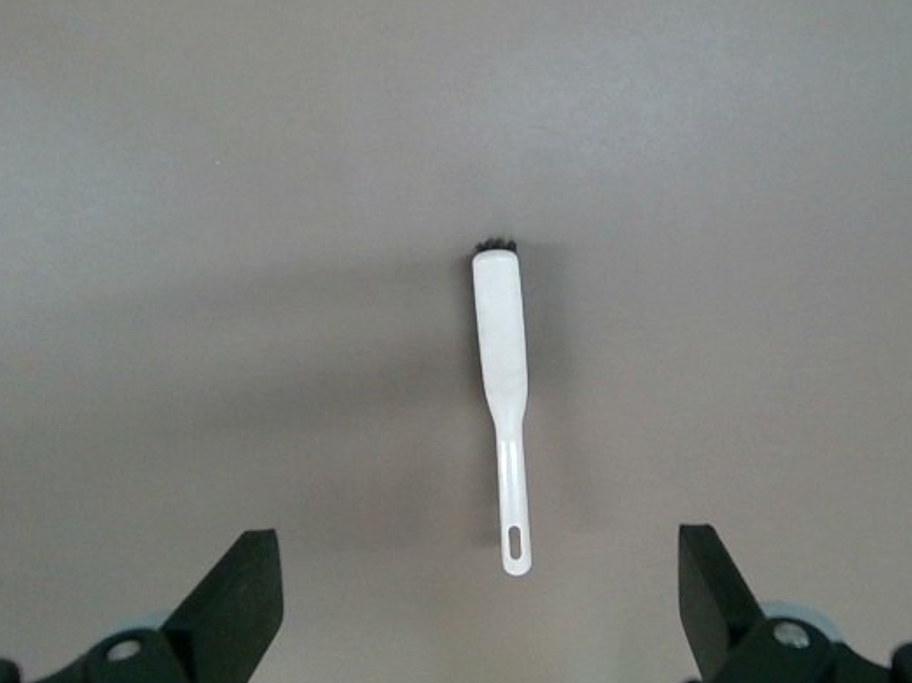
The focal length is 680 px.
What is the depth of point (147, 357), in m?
0.624
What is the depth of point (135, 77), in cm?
57.8
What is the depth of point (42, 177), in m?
0.592
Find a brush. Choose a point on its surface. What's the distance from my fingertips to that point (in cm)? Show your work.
Where the fingertips would meet: at (480, 538), depth ≈ 16.4 cm
Brush: at (504, 369), depth ≈ 58.6 cm
Ahead = object depth − fingertip depth = 58.6 − 16.4 = 42.2 cm
Right of the fingertips ≈ -0.7 cm
Down from the fingertips ≈ 0.7 cm
Distance = √(ahead² + right² + down²) = √(42.2² + (-0.7)² + 0.7²) = 42.2 cm
